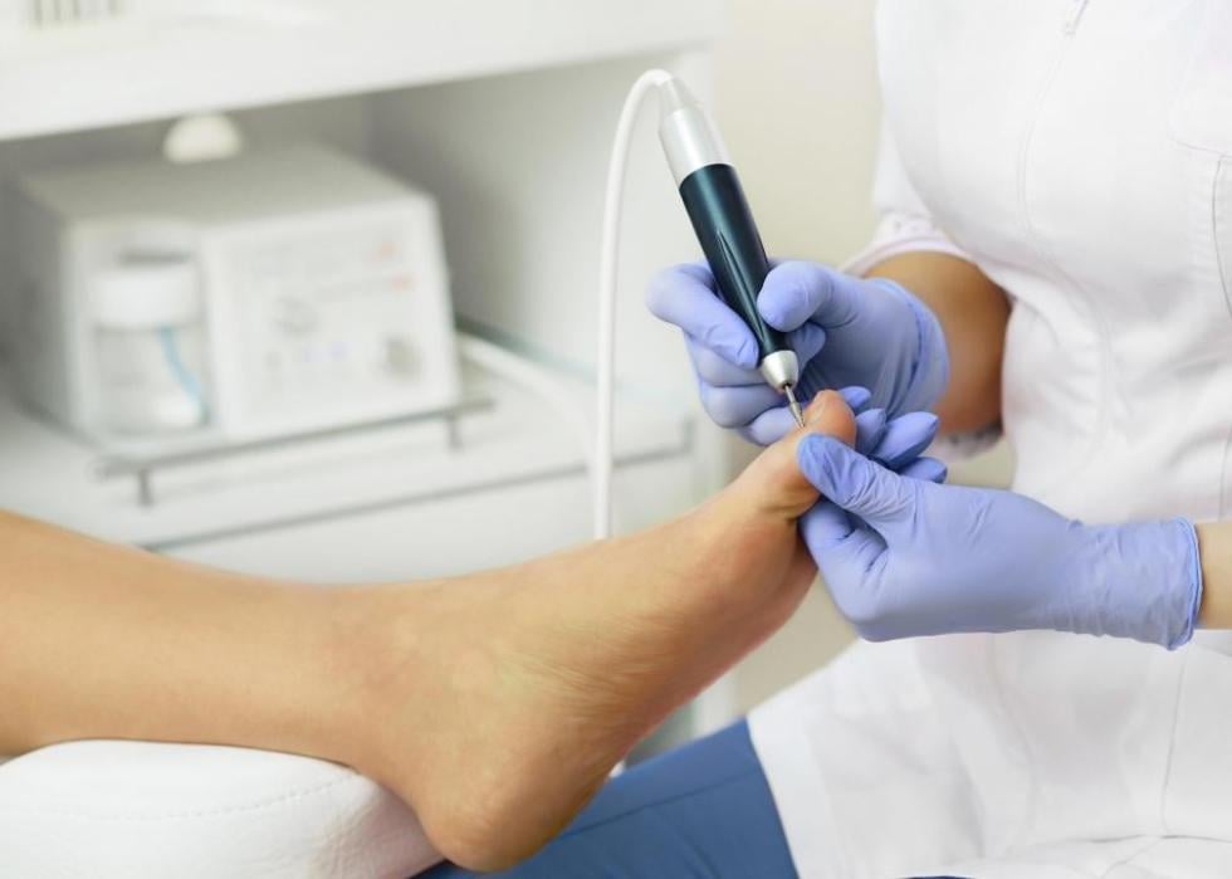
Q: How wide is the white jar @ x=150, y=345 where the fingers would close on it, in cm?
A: about 6.3 cm
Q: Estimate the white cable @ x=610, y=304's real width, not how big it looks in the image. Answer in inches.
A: about 0.3 in
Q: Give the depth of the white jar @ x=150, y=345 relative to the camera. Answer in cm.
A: about 158.8 cm
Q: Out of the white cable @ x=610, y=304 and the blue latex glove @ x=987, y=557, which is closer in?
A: the blue latex glove
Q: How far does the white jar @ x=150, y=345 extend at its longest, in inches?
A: about 4.1 in
